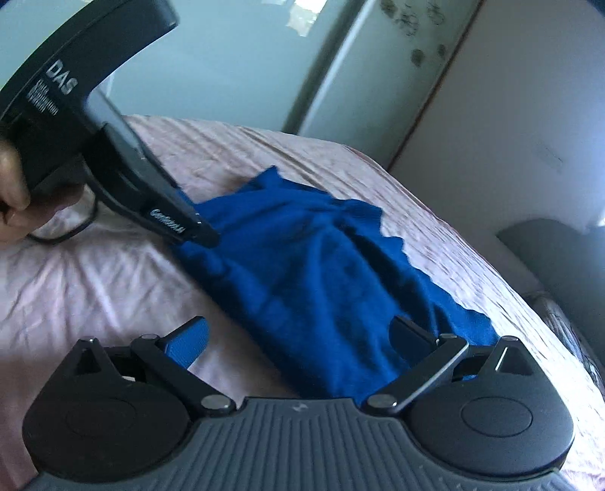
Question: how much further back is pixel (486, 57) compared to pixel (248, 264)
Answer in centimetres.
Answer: 80.7 centimeters.

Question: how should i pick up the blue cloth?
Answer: pinch a raised fold or a loose edge and lift it gently so the sheet underneath doesn't come along.

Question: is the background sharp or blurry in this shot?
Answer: a bit soft and blurry

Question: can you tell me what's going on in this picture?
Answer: a crumpled blue cloth lies on a bed with a pale striped sheet, with a hand holding a black gripper device at the left and pale glossy panels behind.

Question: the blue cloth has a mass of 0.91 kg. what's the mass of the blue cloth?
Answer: the blue cloth has a mass of 0.91 kg.

